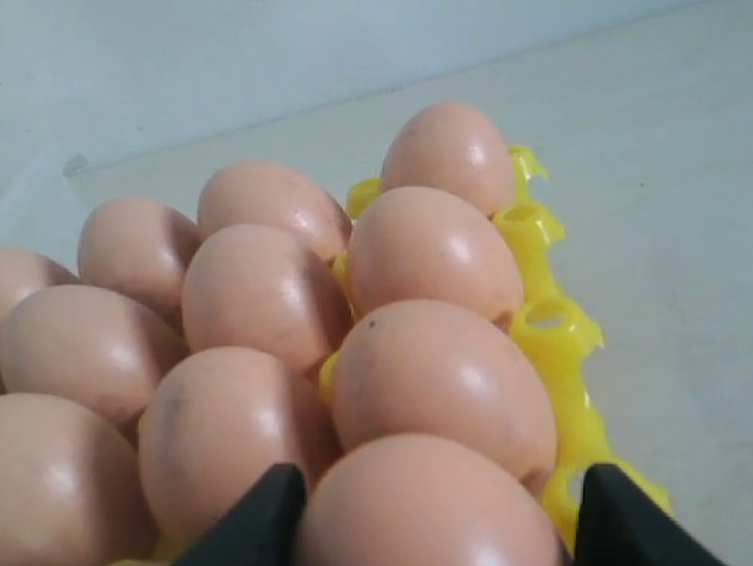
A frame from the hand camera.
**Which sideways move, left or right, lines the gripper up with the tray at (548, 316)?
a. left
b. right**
b

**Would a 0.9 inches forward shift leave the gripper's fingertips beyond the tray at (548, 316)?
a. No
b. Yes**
a

